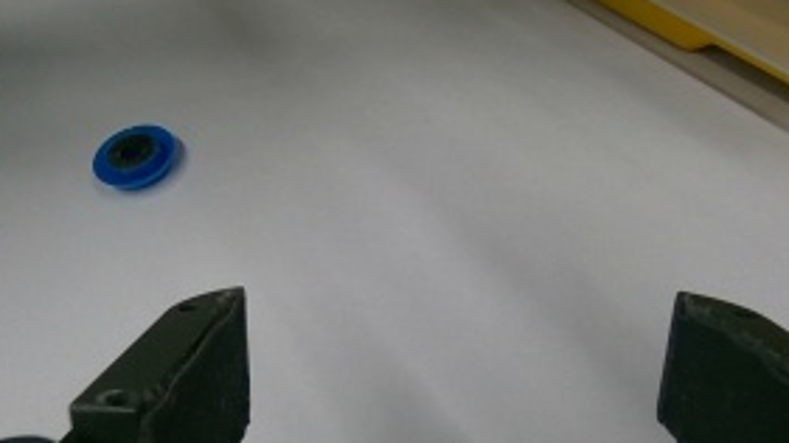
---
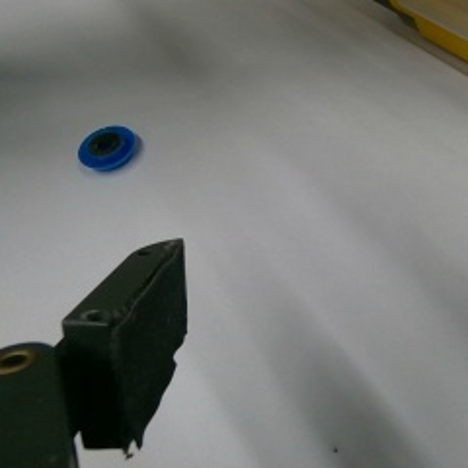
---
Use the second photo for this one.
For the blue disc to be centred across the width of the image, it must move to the right.
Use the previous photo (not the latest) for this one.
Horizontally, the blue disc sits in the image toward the left.
